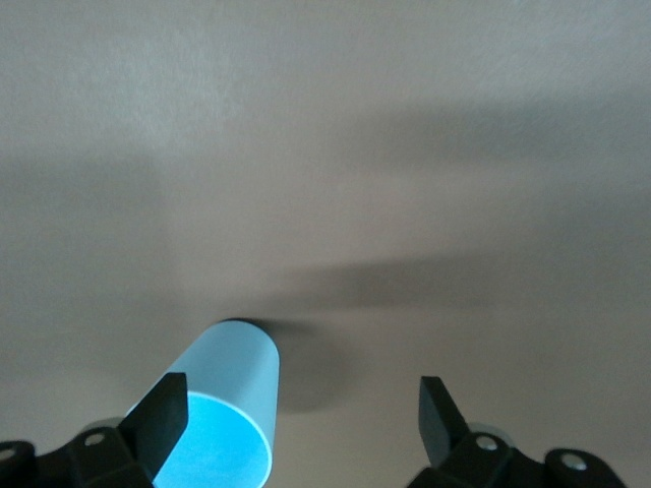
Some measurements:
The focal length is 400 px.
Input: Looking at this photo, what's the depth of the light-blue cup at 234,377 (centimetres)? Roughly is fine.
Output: Somewhere near 20 cm.
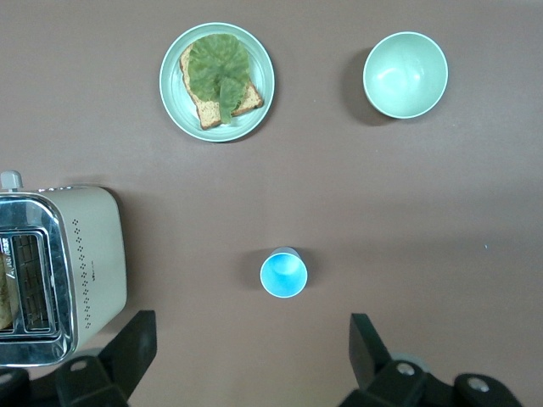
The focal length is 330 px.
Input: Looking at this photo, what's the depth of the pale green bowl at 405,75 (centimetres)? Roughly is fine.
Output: Somewhere near 56 cm.
